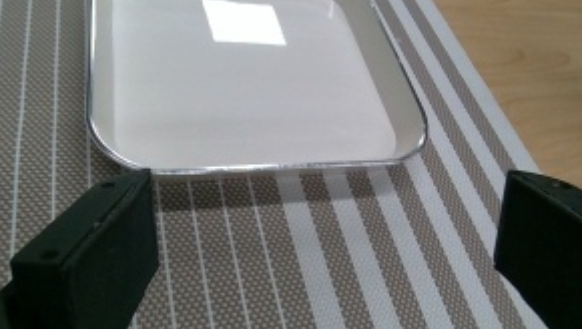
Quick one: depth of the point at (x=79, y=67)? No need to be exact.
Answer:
200mm
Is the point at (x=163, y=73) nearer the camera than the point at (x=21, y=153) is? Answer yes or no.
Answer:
no
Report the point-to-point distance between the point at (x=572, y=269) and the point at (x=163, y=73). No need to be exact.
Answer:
186mm
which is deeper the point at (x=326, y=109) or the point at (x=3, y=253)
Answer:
the point at (x=326, y=109)
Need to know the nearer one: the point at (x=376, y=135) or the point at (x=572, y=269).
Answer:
the point at (x=572, y=269)
